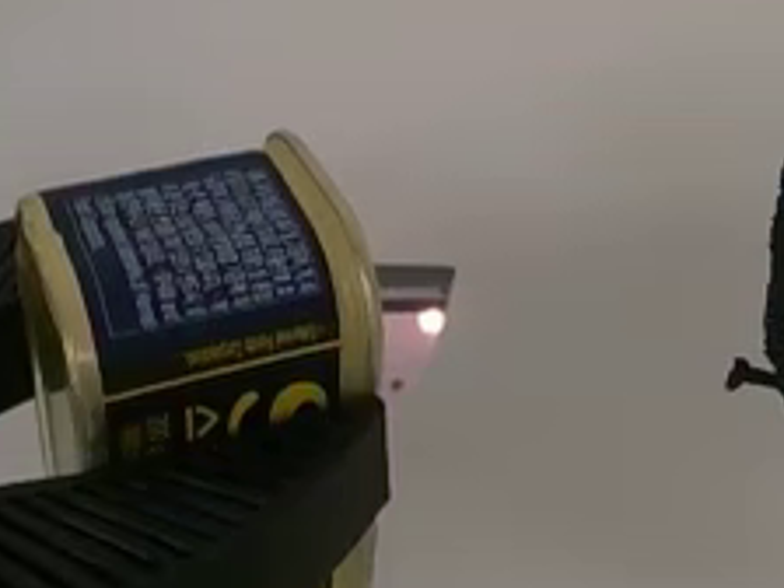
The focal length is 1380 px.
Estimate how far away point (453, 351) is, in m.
0.436
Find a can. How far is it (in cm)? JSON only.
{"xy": [197, 295], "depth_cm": 21.2}
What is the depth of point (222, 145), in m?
0.531
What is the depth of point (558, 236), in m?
0.445
